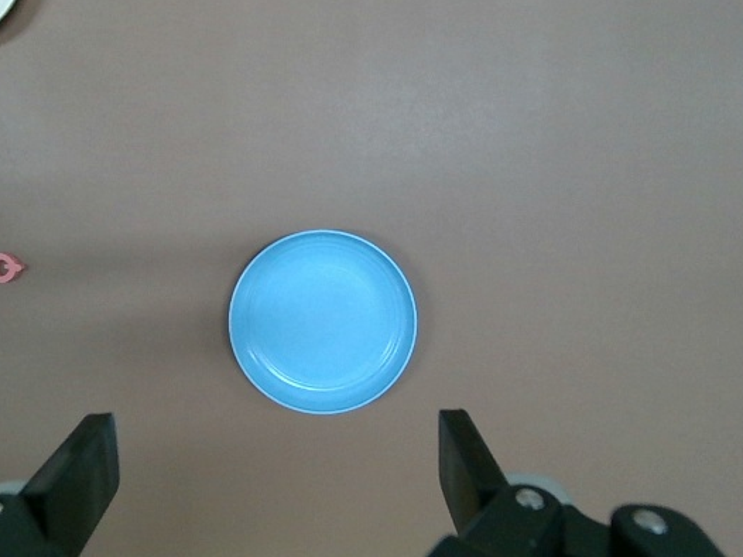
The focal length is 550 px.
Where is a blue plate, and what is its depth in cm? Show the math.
Pixel: (322, 306)
Endpoints: (229, 322), (415, 322)
Span in the image = 415 - 229 = 186 px
Physical span ≈ 19.6 cm
Depth = focal length × physical span / span in the image = 550 × 19.6 / 186 = 58.0 cm
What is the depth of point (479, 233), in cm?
58.3
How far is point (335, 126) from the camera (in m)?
0.576
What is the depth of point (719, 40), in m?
0.561
